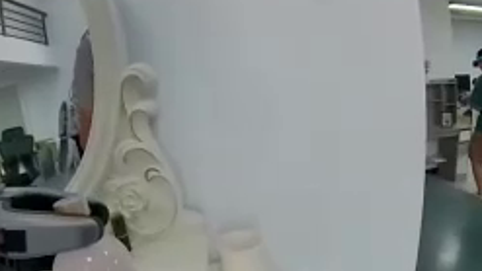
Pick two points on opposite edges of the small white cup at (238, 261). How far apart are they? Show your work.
Real size: about 9.1 cm
Endpoints: (220, 265), (266, 256)
Size in the image = sqrt((266 - 220)^2 + (265 - 256)^2) = 47 px
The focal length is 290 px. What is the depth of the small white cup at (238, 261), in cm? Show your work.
Distance = focal length * real size / size in the image = 290 * 9.1 / 47 = 56.1 cm
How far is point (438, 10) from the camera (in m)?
2.985
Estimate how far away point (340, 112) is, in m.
0.564
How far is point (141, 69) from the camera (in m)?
0.504
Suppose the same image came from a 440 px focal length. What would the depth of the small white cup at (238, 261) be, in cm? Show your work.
Distance = focal length * real size / size in the image = 440 * 9.1 / 47 = 85.2 cm
